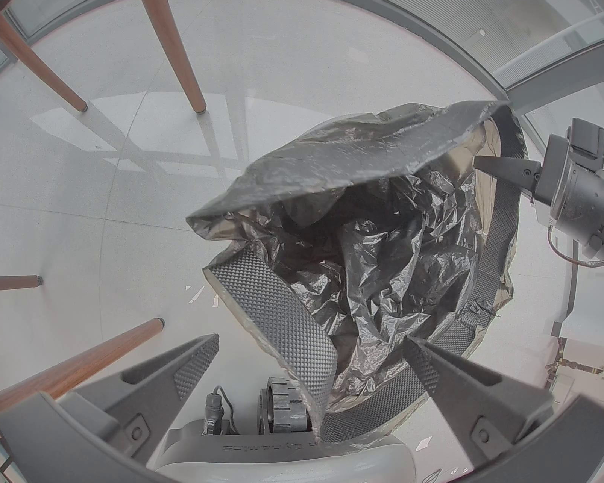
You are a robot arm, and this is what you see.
measured depth of pixel (398, 280) ... 12.9 centimeters
pixel (205, 383) ↔ pixel (234, 420) distance ... 10.9 centimeters
pixel (205, 383) camera distance ... 31.3 centimeters
camera depth of pixel (238, 411) ... 32.1 centimeters
pixel (327, 423) distance to camera ... 11.0 centimeters
pixel (174, 200) distance to camera ... 31.6 centimeters
sensor-to-pixel (234, 420) distance ... 31.4 centimeters
depth at pixel (285, 138) ... 36.5 centimeters
